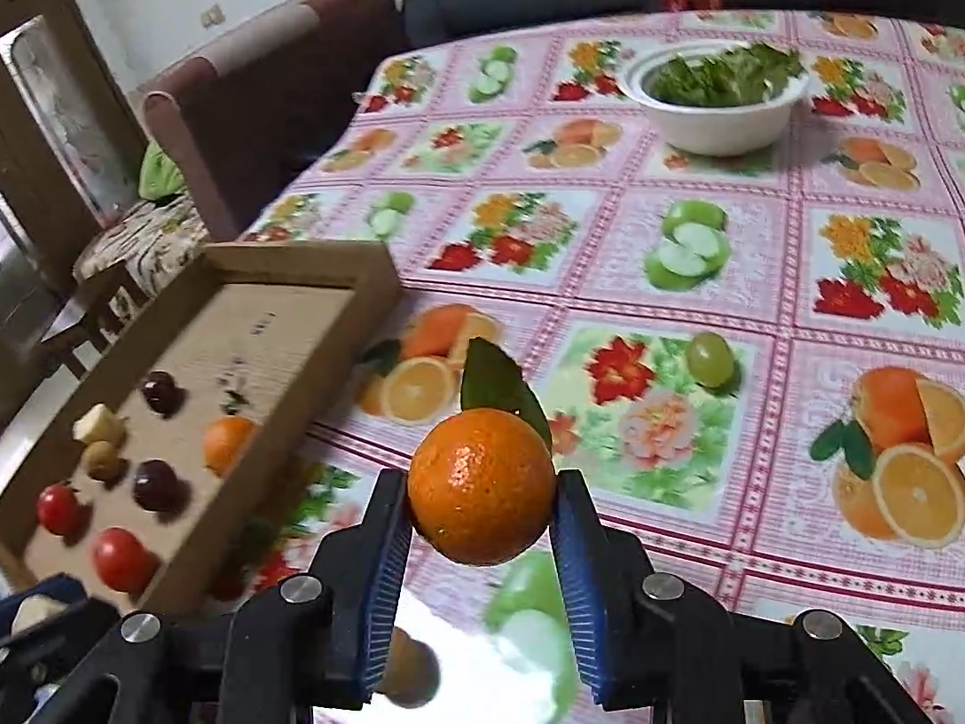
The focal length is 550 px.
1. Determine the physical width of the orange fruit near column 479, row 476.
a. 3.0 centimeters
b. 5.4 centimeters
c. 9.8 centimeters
a
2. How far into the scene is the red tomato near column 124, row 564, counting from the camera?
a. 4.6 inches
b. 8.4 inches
b
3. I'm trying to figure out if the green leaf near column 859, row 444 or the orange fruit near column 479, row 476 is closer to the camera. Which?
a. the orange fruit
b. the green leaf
a
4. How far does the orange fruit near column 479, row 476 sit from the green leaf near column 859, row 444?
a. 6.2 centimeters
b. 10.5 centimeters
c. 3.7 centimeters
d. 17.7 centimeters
d
